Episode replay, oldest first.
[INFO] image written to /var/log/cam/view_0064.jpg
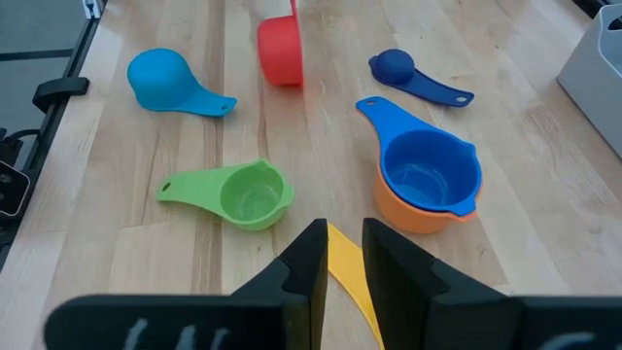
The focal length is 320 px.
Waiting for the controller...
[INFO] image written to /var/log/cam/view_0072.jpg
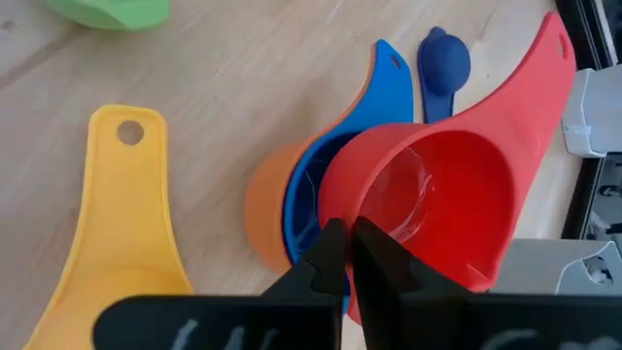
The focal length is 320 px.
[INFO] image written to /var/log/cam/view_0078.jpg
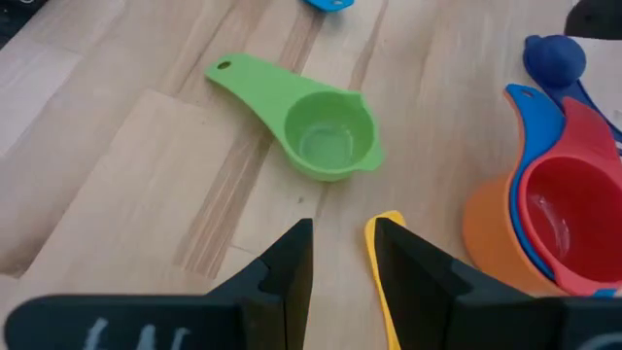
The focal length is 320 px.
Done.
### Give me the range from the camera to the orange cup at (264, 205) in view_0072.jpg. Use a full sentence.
The orange cup at (264, 205) in view_0072.jpg has a depth from the camera of 141 millimetres.

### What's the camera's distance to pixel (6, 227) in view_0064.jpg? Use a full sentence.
Measured from the camera, pixel (6, 227) in view_0064.jpg is 279 millimetres away.

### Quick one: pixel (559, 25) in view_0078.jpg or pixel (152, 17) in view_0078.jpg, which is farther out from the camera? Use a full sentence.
Between pixel (559, 25) in view_0078.jpg and pixel (152, 17) in view_0078.jpg, the one that lies farther from the camera is pixel (559, 25) in view_0078.jpg.

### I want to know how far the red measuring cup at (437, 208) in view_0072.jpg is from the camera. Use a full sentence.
The z-distance from the camera to the red measuring cup at (437, 208) in view_0072.jpg is 152 millimetres.

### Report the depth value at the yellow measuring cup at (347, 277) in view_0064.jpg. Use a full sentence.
The range from the camera to the yellow measuring cup at (347, 277) in view_0064.jpg is 255 millimetres.

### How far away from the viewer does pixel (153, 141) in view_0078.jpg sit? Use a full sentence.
From the lens, pixel (153, 141) in view_0078.jpg is about 200 millimetres away.

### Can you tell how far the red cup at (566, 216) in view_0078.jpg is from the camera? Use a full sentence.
The distance from the camera to the red cup at (566, 216) in view_0078.jpg comes out to 205 millimetres.

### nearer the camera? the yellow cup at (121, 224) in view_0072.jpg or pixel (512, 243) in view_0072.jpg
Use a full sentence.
Of the two, the yellow cup at (121, 224) in view_0072.jpg and pixel (512, 243) in view_0072.jpg, the one nearest the camera is the yellow cup at (121, 224) in view_0072.jpg.

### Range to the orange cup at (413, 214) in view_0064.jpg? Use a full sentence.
Measured from the camera, the orange cup at (413, 214) in view_0064.jpg is 243 millimetres away.

